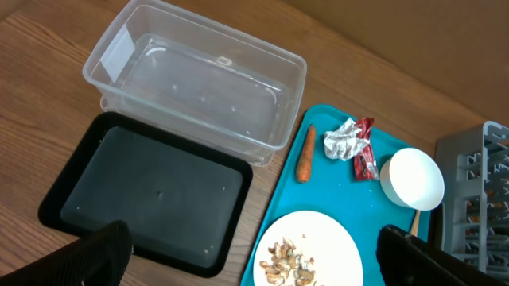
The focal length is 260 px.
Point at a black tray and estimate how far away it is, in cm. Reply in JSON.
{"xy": [161, 183], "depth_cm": 42.9}
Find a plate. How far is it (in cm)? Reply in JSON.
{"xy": [316, 233], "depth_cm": 45.5}
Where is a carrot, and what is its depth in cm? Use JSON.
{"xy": [305, 165], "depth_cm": 47.3}
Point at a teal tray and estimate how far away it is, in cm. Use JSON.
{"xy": [352, 201], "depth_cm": 49.6}
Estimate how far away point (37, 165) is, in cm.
39.7
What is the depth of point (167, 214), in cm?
41.5
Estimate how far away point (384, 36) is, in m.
0.601
